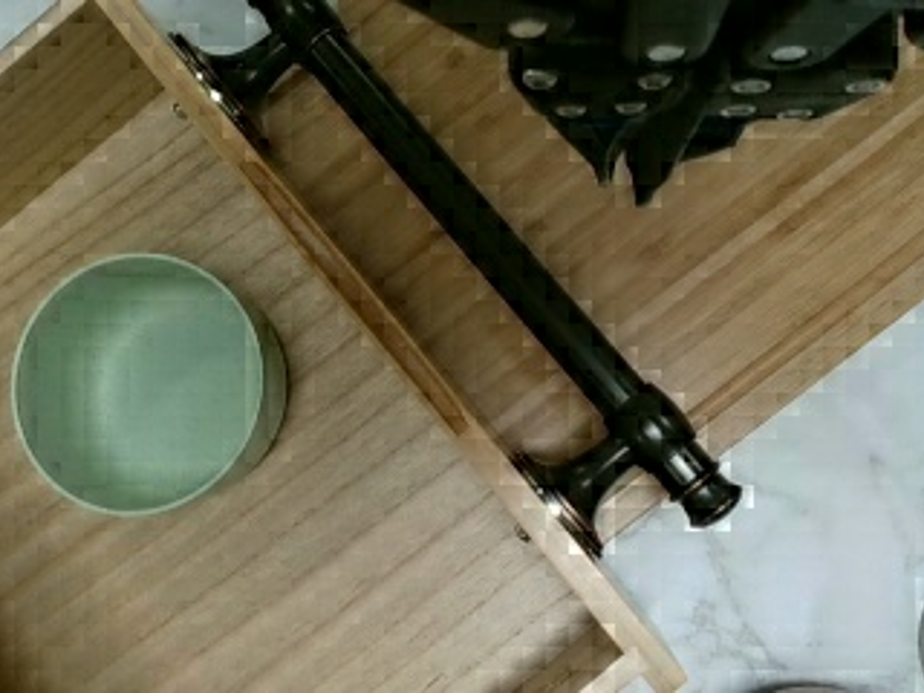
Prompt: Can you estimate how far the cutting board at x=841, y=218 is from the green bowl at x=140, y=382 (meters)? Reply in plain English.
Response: From the green bowl at x=140, y=382 to the cutting board at x=841, y=218 it is 0.338 meters.

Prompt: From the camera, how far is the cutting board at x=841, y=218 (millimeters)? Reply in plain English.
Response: Relative to the camera, the cutting board at x=841, y=218 sits at a depth of 421 millimeters.

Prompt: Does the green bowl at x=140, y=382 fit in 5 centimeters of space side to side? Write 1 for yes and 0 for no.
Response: 0

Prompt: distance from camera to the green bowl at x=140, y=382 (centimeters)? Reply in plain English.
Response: The green bowl at x=140, y=382 sits 41.8 centimeters from the camera.

